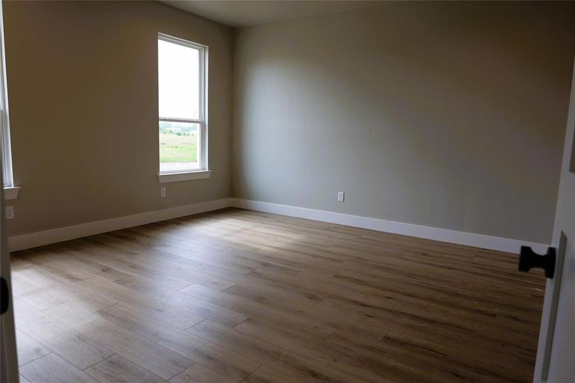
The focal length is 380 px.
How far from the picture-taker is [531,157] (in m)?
3.83

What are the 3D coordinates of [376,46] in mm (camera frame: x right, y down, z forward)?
(1076, -1749, 4551)

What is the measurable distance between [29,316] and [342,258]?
250 centimetres

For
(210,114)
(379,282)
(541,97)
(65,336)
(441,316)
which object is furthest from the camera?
(210,114)

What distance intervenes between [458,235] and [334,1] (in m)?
3.04

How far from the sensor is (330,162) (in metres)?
5.05

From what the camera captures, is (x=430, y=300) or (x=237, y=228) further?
(x=237, y=228)

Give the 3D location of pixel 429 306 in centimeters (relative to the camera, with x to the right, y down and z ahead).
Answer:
(100, 81, 266)

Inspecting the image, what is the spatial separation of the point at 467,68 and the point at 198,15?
3433mm

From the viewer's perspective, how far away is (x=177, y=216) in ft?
16.9

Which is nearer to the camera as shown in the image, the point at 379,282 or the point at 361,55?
the point at 379,282

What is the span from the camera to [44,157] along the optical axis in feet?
12.0

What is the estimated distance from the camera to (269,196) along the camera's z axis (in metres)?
5.66

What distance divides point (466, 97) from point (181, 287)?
3481mm

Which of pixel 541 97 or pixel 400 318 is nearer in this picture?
pixel 400 318

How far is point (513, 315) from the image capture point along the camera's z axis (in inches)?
101

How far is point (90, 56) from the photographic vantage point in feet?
13.0

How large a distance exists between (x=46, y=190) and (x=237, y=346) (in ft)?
9.13

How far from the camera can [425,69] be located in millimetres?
4281

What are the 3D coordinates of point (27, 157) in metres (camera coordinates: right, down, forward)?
(-2.43, -0.32, 3.53)

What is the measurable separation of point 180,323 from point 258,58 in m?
4.24

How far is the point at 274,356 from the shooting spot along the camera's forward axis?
198cm

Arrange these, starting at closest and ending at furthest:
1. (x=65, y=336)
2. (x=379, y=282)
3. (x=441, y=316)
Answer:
(x=65, y=336)
(x=441, y=316)
(x=379, y=282)
